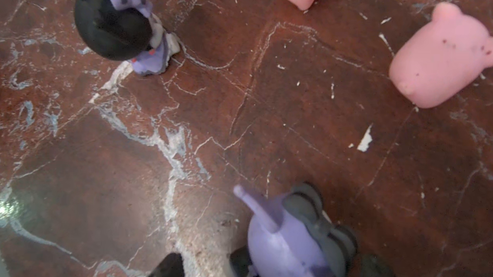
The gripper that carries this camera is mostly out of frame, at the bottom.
To line the gripper up with the half-cropped black figurine near 123,32, it needs to move 6.7 cm left.
The distance separating the purple figurine near 300,251 from the fingertips is 1.4 cm.
From the viewpoint of this photo, the half-cropped black figurine near 123,32 is 12.1 cm away.
